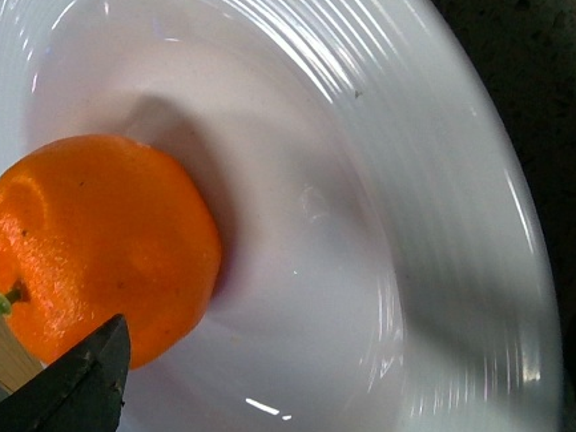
**Is the camera closer to point [539, 415] than to point [13, 178]?**
yes

**Which of point [303, 324] and point [510, 282] is at the front, depth-wise?**
point [510, 282]

**which is deeper point [560, 47] or point [200, 9]**
point [200, 9]

**What's the camera's distance to point [492, 55]?**
roughly 10.5 cm

**need distance point [303, 324] to point [13, 178]**
roughly 8.9 cm

